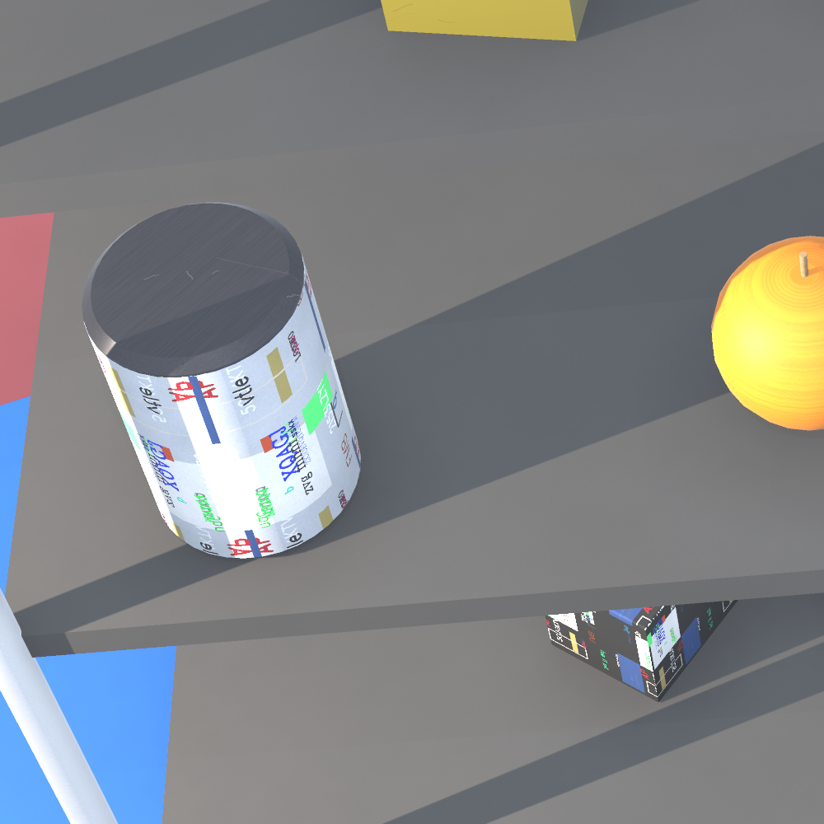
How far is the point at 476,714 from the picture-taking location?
45.67 inches

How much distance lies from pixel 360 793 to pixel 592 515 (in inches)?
10.06

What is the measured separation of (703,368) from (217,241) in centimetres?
18.7

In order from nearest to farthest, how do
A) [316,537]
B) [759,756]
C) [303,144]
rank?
[303,144] < [316,537] < [759,756]

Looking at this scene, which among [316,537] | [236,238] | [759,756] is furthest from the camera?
[759,756]

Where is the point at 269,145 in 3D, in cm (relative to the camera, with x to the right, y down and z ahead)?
(-3.9, -7.4, 76.0)

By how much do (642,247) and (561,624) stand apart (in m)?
0.208

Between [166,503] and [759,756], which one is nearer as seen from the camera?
[166,503]

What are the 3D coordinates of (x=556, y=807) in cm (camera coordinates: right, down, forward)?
(5.9, 16.3, 112.6)

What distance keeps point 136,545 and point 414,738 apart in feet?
0.774

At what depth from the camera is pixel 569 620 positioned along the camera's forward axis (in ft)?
3.757

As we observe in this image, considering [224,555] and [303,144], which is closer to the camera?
[303,144]

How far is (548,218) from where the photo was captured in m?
1.027

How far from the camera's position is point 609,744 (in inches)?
44.89

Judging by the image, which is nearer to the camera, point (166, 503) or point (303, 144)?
point (303, 144)

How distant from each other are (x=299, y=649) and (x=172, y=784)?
0.082m

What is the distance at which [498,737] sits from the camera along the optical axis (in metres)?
1.152

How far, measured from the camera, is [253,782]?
45.59 inches

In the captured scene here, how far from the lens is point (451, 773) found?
3.754 ft

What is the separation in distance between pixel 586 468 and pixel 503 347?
65 mm

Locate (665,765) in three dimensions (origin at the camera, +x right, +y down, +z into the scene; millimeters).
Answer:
(104, 146, 1129)

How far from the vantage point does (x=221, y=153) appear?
2.496 ft

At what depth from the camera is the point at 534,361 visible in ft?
3.232
